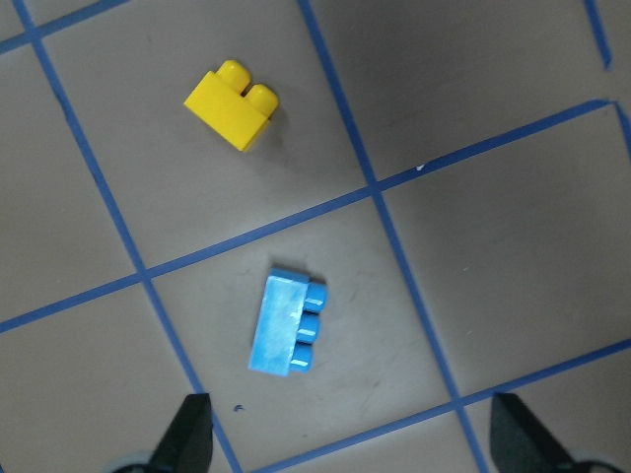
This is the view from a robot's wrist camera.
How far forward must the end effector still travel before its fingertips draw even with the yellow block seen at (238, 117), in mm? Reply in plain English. The along-axis distance from the fingertips to the yellow block seen at (238, 117) works out to 248 mm.
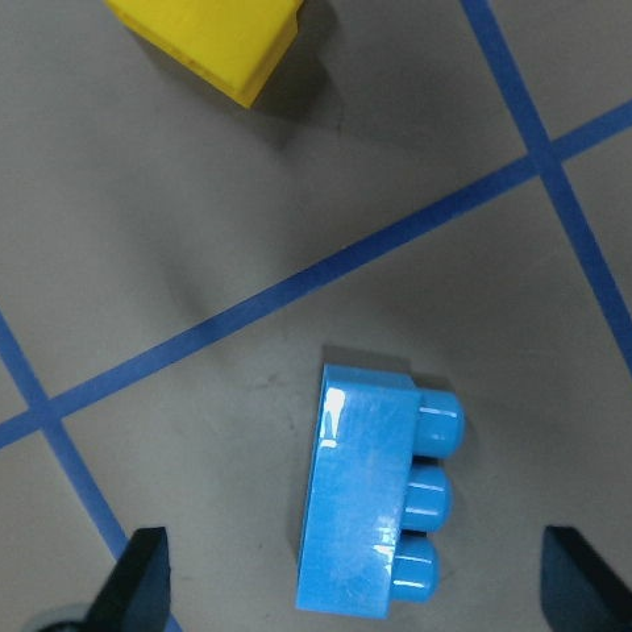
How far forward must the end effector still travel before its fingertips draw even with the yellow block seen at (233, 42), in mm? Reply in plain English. The along-axis distance from the fingertips to the yellow block seen at (233, 42) works out to 73 mm.
